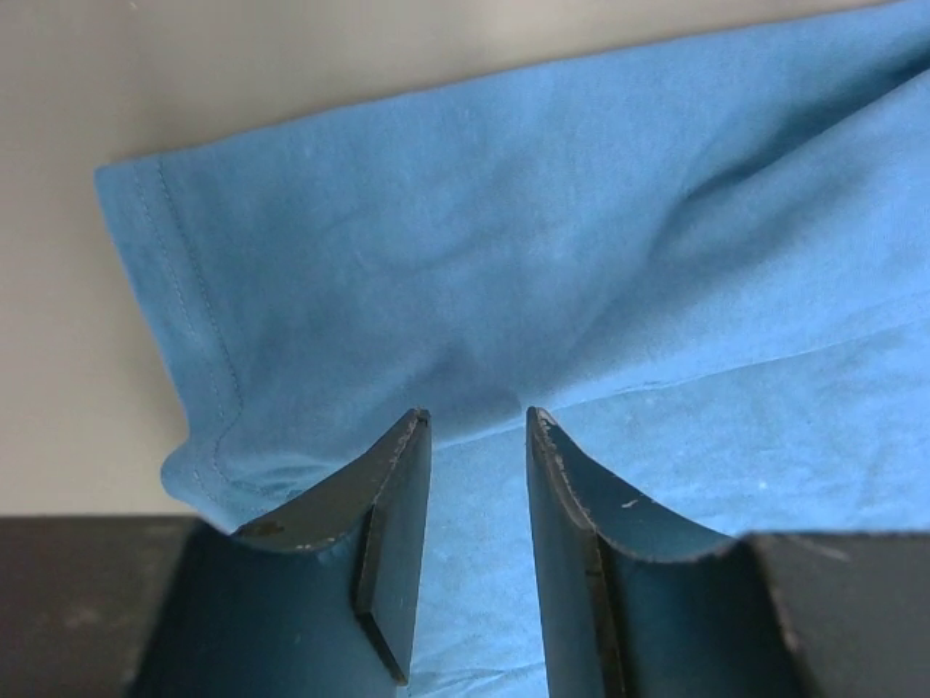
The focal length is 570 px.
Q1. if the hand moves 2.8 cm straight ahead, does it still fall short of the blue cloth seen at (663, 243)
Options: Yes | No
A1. Yes

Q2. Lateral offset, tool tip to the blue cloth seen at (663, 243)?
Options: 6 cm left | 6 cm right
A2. 6 cm right

